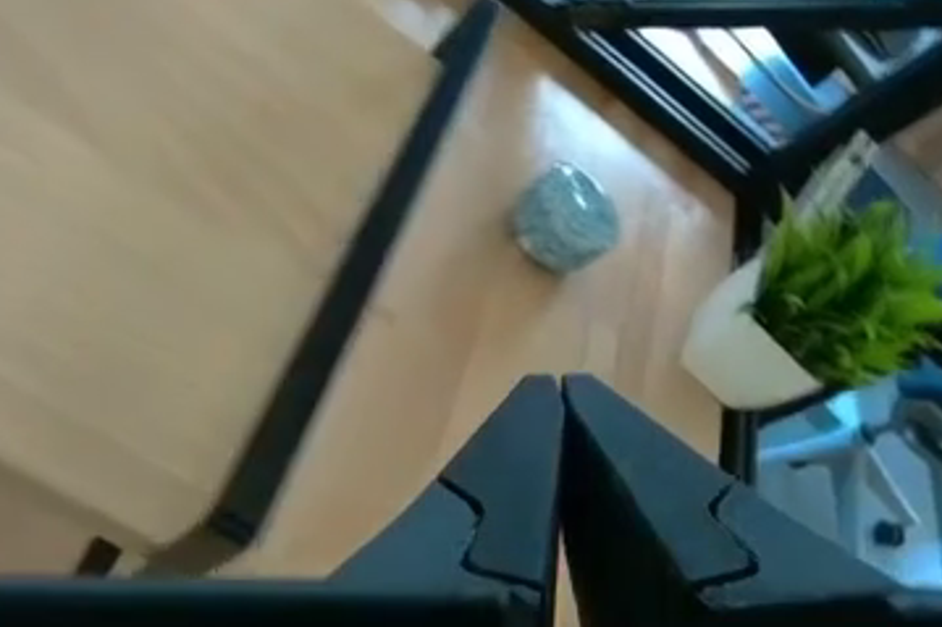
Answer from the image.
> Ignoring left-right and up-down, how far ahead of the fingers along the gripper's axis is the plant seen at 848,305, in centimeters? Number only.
34.2
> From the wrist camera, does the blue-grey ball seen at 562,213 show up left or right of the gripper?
right
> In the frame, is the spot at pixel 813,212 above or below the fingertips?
above
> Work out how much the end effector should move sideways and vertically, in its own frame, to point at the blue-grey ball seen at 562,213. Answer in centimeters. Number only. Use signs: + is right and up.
(3.9, -8.7)
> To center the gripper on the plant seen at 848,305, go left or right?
right
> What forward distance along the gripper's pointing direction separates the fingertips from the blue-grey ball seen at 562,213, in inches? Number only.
14.9
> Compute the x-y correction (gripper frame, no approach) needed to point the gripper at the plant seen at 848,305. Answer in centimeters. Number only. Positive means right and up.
(19.8, -12.9)
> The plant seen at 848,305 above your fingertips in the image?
yes
